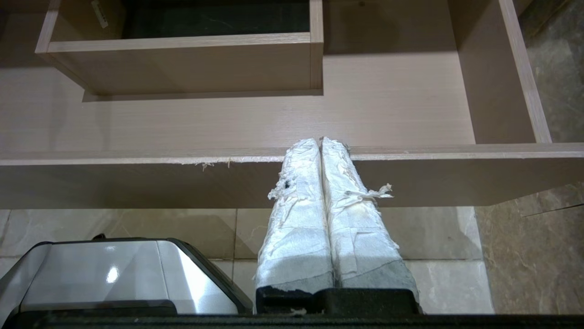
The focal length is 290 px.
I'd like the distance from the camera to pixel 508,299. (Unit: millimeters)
The distance between the lens and pixel 508,299 is 538 millimeters.
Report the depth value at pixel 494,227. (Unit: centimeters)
Measured from the camera, pixel 494,227 is 56.9 centimeters away.
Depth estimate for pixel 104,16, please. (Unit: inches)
The camera is separated from pixel 104,16 by 20.4 inches.
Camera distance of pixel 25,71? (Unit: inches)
The estimated depth of pixel 25,71 from the camera is 20.6 inches.
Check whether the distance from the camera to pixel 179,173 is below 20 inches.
Yep.
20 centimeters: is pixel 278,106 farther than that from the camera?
Yep.
